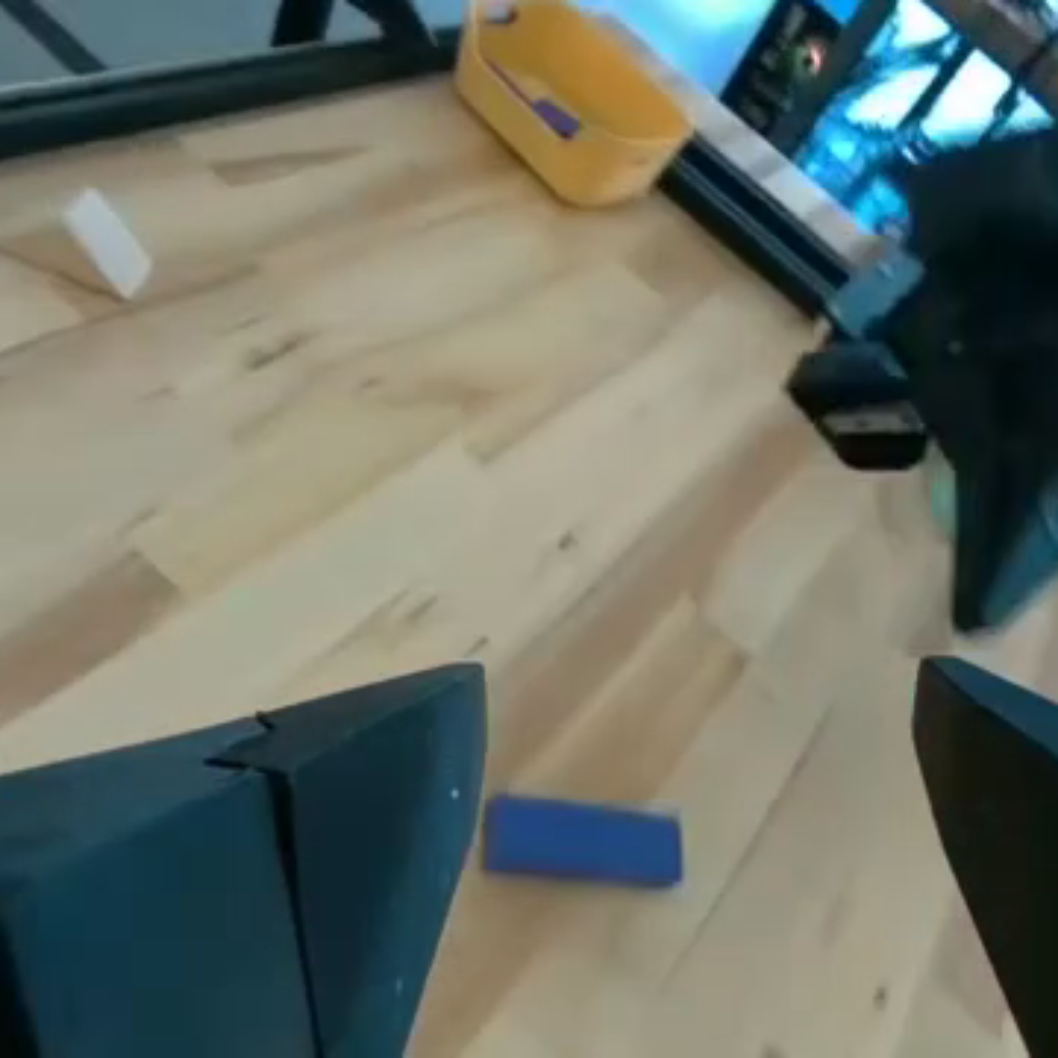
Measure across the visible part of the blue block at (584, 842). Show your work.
Real span ≈ 2.8 cm
Endpoints: (581, 880), (588, 801)
Apparent span = √((588 - 581)² + (880 - 801)²) = 79 px
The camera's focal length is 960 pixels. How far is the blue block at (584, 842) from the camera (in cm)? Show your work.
Depth = focal length · real span / apparent span = 960 · 2.8 / 79 = 34.0 cm
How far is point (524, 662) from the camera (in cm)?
39.9
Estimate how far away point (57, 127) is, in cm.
44.1
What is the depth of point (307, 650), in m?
0.357
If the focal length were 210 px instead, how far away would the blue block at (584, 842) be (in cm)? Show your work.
Depth = focal length · real span / apparent span = 210 · 2.8 / 79 = 7.4 cm
